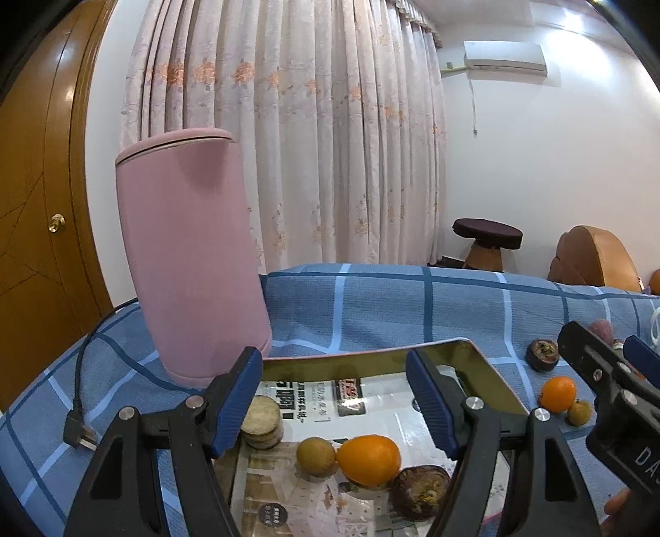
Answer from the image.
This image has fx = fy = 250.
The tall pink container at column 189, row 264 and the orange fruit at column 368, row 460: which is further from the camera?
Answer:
The tall pink container.
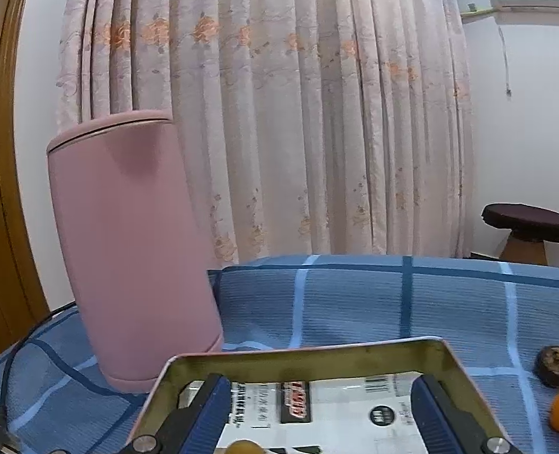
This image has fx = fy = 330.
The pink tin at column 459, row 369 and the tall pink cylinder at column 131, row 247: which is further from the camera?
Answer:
The tall pink cylinder.
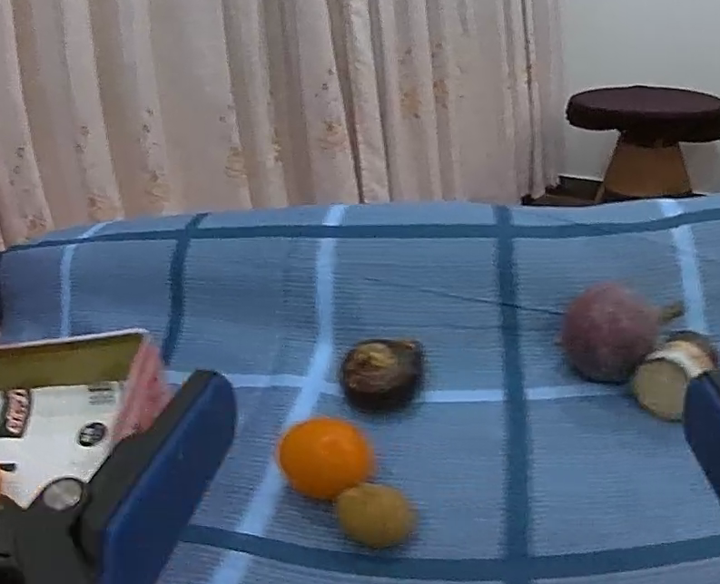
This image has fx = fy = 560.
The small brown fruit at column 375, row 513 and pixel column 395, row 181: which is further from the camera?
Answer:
Pixel column 395, row 181.
